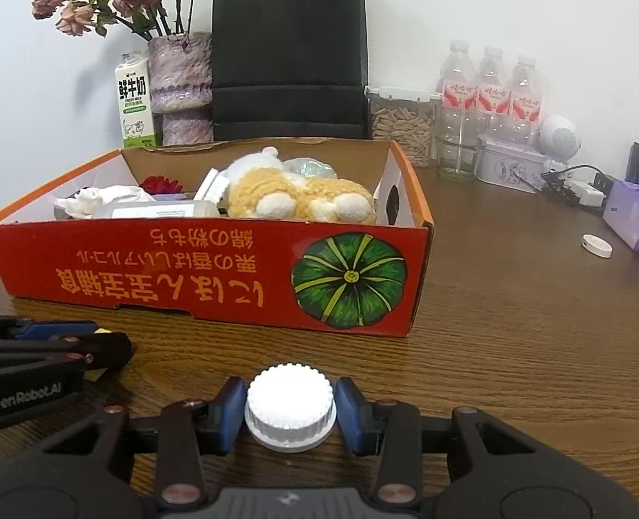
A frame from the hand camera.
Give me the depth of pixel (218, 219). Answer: 0.179 m
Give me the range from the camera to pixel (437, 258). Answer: 0.300 m
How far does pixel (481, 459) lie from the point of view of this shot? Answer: 0.063 m
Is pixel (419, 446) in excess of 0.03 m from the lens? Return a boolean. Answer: True
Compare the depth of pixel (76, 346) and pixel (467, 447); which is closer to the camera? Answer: Pixel (467, 447)
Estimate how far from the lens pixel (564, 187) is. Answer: 0.518 m
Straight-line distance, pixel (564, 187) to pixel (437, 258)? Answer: 0.408 m
